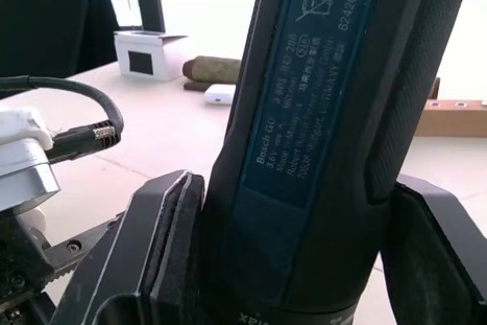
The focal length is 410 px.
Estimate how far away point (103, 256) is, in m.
0.063
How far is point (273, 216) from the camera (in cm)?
7.3
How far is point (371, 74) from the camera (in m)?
0.062
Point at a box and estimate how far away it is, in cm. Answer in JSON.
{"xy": [149, 54], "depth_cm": 67.9}
